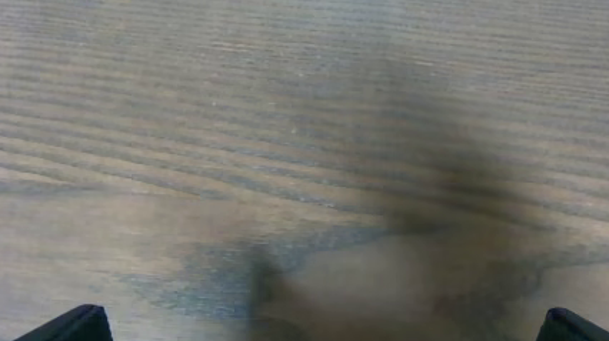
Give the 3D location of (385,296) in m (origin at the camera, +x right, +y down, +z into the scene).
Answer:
(0.030, 0.047, 0.174)

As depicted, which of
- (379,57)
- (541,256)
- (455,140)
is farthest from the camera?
(379,57)

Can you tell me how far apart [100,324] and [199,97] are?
0.447 ft

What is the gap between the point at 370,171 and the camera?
0.195m

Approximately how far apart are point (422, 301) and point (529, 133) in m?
0.089

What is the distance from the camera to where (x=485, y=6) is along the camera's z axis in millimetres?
230

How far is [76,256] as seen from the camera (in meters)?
0.187

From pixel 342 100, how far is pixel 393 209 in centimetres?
5.6

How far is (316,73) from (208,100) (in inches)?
2.04

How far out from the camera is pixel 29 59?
23.1 centimetres

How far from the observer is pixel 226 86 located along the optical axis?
21.7cm

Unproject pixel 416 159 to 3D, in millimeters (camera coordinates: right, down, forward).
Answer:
(48, -5, 196)

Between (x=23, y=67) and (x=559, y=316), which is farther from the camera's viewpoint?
(x=23, y=67)

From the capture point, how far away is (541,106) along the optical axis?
0.204 m

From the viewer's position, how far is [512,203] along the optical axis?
186mm

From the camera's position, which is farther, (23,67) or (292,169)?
(23,67)

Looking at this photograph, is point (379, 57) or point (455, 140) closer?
point (455, 140)

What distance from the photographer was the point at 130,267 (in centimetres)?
18.4

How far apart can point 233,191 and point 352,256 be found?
56 mm

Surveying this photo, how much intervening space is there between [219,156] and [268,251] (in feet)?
0.158

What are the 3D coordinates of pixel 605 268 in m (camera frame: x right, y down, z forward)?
(0.115, 0.038, 0.173)

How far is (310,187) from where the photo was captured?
19.4cm

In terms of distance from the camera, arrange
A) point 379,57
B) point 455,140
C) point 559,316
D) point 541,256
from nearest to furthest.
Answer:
point 559,316 < point 541,256 < point 455,140 < point 379,57
